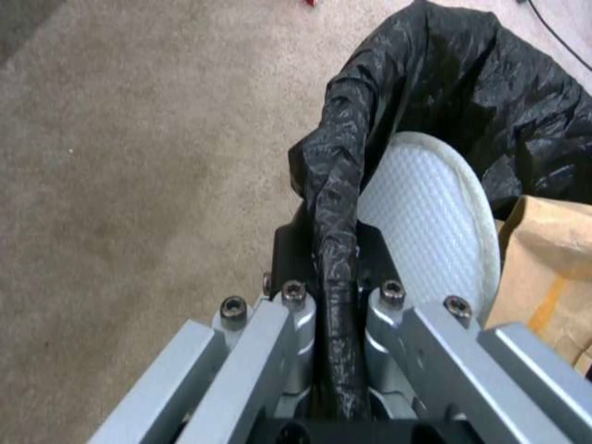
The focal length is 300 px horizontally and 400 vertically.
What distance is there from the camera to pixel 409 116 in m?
0.180

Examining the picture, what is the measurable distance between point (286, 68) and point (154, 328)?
1.506ft

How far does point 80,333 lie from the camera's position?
39.5cm

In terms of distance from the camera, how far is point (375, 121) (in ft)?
0.471

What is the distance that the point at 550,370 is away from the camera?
0.069 metres

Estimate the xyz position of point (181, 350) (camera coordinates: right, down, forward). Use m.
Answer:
(-0.028, 0.024, 0.075)

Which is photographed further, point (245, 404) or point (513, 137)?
point (513, 137)

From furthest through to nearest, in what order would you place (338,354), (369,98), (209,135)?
(209,135) → (369,98) → (338,354)

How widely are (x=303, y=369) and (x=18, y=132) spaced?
0.555 metres

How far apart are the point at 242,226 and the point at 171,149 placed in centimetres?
15.6

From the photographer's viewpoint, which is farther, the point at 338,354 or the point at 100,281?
the point at 100,281

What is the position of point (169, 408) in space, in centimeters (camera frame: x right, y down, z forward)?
(-2.7, 3.0, 6.4)

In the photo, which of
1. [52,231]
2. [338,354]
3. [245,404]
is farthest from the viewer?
[52,231]

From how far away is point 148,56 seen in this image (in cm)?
54.9

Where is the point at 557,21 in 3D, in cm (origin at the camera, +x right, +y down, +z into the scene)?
(100.1, -57.0, 114.2)

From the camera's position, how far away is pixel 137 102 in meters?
0.515

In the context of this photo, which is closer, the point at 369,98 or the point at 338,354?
the point at 338,354

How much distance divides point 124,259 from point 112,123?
0.179 m

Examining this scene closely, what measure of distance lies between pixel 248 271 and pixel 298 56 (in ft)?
1.271

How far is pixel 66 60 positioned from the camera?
0.497m

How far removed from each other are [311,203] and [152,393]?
7.1cm

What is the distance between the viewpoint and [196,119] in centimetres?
54.1

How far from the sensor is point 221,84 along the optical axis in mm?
580
